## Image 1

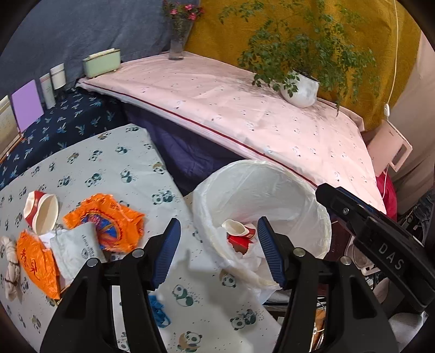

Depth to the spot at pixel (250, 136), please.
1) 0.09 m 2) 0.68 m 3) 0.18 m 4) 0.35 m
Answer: 4)
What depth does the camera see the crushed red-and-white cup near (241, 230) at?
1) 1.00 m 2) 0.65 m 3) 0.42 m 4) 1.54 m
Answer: 3)
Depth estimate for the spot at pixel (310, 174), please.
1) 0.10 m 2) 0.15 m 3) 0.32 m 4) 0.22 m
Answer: 3)
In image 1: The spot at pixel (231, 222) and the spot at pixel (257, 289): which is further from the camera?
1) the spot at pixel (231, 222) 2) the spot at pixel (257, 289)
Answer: 1)
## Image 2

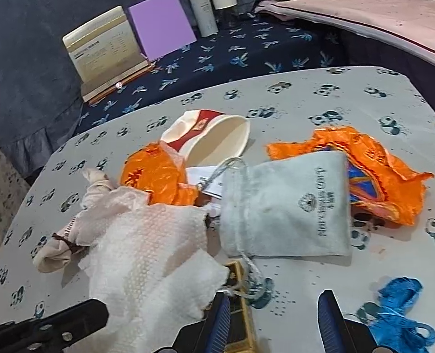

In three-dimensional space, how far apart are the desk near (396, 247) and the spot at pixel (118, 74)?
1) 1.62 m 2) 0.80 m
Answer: 2)
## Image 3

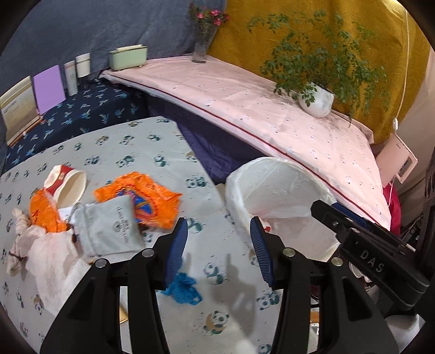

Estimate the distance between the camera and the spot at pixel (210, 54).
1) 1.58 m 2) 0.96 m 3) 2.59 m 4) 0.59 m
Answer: 2)
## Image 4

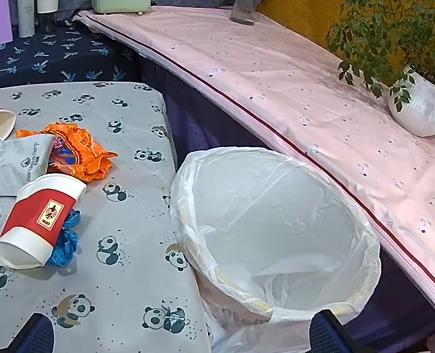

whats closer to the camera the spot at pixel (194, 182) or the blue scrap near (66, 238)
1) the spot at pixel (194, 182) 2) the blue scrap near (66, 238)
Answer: 2)
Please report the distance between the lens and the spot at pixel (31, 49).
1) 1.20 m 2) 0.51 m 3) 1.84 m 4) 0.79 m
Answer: 4)
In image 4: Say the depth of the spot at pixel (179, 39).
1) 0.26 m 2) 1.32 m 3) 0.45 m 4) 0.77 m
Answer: 4)
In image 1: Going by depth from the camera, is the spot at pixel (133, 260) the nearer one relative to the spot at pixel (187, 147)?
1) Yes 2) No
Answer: 1)
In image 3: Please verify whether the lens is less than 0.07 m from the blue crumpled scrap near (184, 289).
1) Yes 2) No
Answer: 2)
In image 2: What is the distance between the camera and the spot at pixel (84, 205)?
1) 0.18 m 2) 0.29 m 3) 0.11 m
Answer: 2)
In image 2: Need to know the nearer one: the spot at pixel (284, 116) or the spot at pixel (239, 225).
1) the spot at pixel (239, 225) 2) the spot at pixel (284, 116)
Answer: 1)
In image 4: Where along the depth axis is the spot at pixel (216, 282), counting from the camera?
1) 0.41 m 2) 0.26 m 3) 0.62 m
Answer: 2)
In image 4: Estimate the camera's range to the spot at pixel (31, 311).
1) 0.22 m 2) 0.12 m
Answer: 1)
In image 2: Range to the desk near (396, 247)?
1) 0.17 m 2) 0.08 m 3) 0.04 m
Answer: 1)
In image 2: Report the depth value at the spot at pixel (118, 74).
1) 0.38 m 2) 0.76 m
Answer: 2)
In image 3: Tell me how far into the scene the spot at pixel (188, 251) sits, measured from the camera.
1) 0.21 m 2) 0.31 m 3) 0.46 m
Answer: 1)
